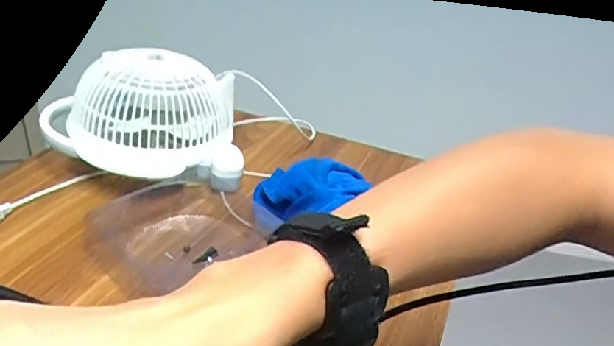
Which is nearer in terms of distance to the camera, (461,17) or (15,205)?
(461,17)

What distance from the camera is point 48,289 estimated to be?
20.71 inches

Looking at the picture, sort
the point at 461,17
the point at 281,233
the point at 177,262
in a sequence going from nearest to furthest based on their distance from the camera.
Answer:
the point at 281,233 < the point at 461,17 < the point at 177,262

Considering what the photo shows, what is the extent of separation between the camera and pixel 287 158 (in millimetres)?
886

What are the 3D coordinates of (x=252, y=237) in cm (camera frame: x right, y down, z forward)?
(-6.6, 7.8, 62.1)

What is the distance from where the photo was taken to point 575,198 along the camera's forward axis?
279mm

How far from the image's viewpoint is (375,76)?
0.564m

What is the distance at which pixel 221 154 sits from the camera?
28.30 inches

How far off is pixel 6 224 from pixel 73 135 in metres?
0.150

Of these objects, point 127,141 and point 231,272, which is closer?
point 231,272

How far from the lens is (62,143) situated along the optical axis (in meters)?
0.688

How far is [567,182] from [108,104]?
1.858 feet

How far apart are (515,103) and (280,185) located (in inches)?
11.31

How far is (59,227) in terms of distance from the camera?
600mm

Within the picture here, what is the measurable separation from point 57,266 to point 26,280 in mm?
31

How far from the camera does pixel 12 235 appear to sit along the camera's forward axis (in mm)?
589

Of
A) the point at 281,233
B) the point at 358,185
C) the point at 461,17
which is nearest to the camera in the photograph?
the point at 281,233

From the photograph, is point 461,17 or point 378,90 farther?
point 378,90

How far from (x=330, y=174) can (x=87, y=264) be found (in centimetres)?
30.2

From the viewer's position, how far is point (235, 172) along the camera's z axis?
0.698 m

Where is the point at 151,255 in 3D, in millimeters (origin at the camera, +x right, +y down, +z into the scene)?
(-173, 91, 569)

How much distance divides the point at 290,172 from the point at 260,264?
0.398m

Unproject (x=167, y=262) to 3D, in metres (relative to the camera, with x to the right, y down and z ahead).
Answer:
(-0.154, 0.099, 0.564)
